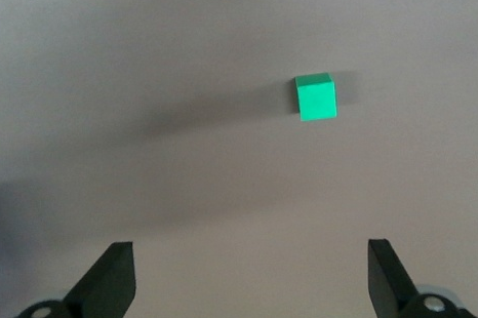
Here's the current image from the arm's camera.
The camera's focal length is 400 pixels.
Q: I'd like to know the width of the green cube.
(1) 27.8 centimeters (2) 7.1 centimeters (3) 3.6 centimeters (4) 14.0 centimeters
A: (3) 3.6 centimeters
